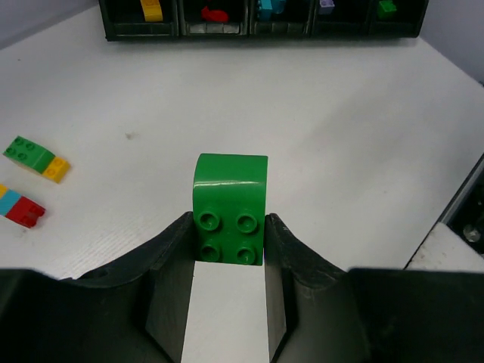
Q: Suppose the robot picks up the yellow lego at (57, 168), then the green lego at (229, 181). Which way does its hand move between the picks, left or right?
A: right
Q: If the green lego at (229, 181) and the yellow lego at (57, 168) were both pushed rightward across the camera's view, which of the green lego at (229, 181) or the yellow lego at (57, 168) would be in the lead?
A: the green lego
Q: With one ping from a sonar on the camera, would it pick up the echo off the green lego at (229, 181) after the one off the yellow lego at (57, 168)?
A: no
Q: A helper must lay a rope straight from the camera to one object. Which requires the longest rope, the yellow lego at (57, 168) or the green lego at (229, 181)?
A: the yellow lego
